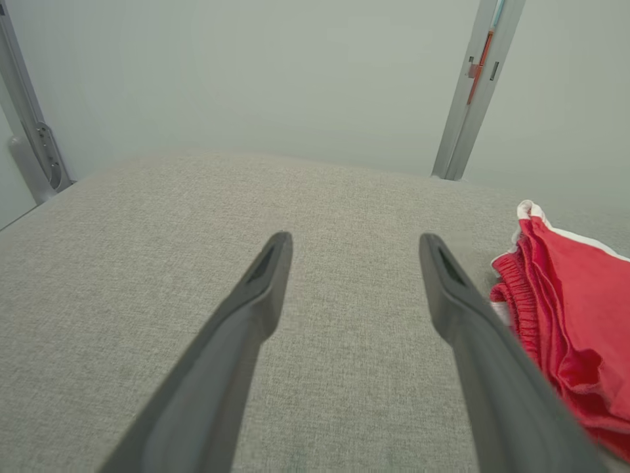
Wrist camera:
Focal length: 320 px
Prompt: Under 30 cm from the camera, point (251, 106)? (Y/N)
Response: N

Prompt: What's the front-to-back distance from point (394, 424) to point (193, 280), relative to the camera? [cm] Digits only.
Response: 7.7

Prompt: How far is point (164, 226) from me, looking through this camera? [cm] Digits only.
Response: 30.9

Prompt: What depth does the camera see point (338, 392) at? [cm] Digits only.
Response: 19.2

Prompt: Camera distance of point (545, 311)? [cm] Digits only.
Response: 18.7

Prompt: need distance point (394, 424) to point (338, 392)
[cm] Digits only.
Response: 3.6

